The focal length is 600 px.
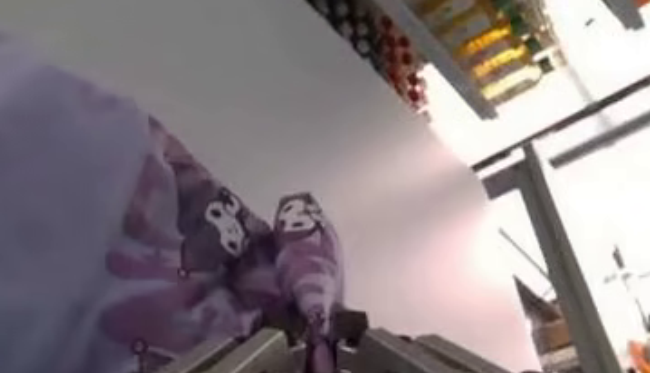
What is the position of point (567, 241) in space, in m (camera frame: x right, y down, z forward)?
(0.459, 0.104, 1.173)

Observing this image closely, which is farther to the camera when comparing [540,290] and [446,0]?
[540,290]

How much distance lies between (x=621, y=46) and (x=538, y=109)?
0.337 meters

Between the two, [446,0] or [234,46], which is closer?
[234,46]

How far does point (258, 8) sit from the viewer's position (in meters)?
0.471

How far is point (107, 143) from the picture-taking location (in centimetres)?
25.7

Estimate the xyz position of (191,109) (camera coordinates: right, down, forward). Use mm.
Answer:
(-78, -45, 342)

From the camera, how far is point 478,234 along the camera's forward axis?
703 millimetres

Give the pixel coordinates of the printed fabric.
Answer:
(243,241)

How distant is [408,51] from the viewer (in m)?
1.459

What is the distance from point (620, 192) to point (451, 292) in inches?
98.54

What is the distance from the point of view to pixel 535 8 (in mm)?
1270

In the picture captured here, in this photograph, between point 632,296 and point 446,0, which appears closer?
point 446,0

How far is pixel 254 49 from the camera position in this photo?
0.439m

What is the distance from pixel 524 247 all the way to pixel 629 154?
61.4 centimetres

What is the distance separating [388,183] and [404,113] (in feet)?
0.490

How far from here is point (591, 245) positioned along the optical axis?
133.5cm

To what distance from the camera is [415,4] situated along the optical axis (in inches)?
47.14
